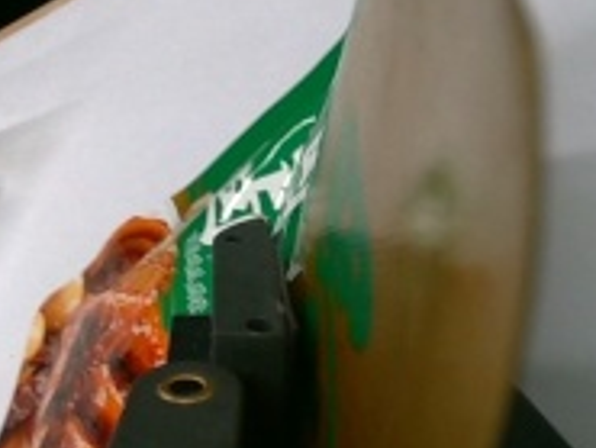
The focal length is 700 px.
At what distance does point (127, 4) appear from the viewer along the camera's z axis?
420mm

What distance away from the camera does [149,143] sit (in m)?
0.293

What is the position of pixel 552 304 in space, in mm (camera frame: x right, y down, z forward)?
(54, 17, 156)

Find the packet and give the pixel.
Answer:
(413, 265)

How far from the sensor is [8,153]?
37.1cm

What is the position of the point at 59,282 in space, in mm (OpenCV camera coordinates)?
(-92, 22, 261)

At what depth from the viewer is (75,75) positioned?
1.281 ft

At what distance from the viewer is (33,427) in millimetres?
191

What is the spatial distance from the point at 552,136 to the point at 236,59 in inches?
5.98

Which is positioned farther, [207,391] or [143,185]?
[143,185]

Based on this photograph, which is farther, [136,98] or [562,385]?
[136,98]

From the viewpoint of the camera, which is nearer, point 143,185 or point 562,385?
point 562,385

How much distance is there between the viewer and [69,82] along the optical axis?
389 mm

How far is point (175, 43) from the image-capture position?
344 millimetres

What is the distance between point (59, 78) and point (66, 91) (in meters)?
0.027

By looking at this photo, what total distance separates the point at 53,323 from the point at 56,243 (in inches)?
2.76

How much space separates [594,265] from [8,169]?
297 millimetres

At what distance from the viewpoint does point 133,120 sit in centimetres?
31.3
